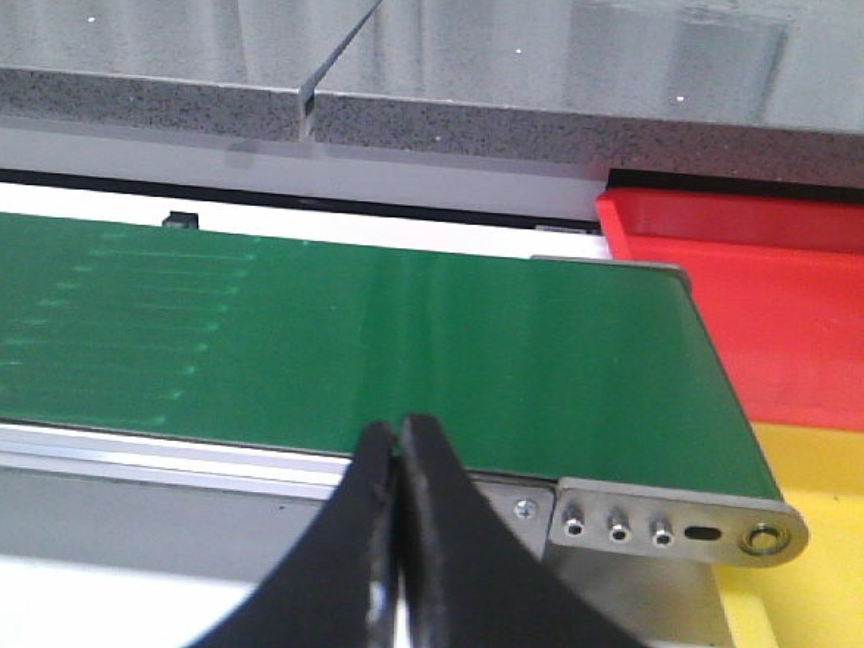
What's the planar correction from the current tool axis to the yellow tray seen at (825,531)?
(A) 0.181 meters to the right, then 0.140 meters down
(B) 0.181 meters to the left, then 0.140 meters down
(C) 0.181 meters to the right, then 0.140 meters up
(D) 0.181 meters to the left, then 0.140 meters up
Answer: A
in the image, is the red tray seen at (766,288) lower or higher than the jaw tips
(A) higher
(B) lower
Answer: A
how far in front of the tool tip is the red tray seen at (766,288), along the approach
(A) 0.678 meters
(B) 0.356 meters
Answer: B
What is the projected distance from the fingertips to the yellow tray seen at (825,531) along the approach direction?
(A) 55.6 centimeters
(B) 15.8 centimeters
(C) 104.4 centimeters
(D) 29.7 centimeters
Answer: B
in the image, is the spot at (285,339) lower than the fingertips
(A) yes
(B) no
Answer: B
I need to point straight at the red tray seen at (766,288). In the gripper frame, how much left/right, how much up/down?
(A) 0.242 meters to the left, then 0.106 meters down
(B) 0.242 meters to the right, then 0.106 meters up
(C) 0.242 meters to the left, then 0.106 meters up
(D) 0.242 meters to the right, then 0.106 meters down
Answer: D
